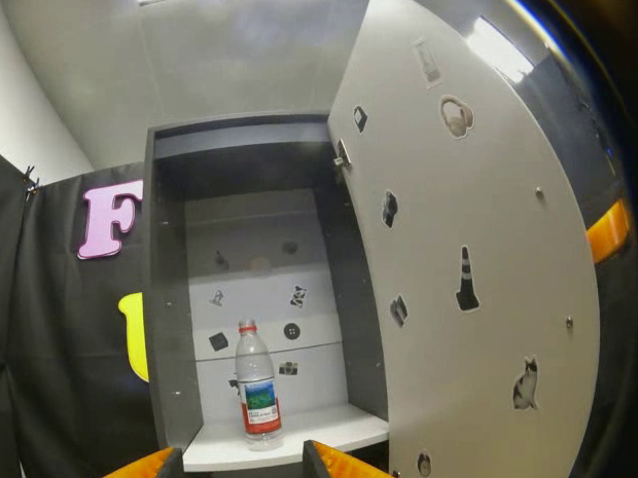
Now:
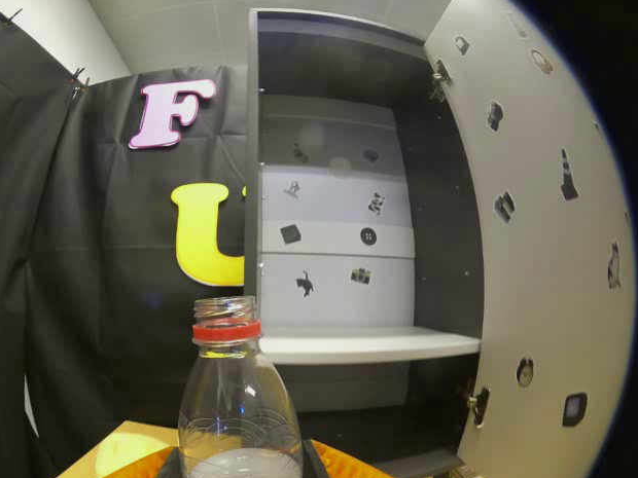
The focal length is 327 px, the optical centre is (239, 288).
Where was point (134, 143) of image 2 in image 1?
[81, 253]
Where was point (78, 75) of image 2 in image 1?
[29, 174]
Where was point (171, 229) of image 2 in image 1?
[122, 337]
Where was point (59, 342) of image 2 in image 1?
[44, 436]
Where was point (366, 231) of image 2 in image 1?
[290, 327]
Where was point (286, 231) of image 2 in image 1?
[214, 339]
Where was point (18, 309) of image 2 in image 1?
[4, 408]
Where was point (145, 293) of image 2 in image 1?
[110, 395]
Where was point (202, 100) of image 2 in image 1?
[137, 203]
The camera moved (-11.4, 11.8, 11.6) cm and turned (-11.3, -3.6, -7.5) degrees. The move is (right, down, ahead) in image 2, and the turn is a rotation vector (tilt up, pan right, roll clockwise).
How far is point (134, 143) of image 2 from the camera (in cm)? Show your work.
Match in image 1: (81, 253)
Lens distortion: too large to triangulate
Depth ~ 96.7 cm
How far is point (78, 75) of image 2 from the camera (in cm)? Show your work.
Match in image 1: (29, 174)
Lens distortion: too large to triangulate
Depth ~ 116.7 cm
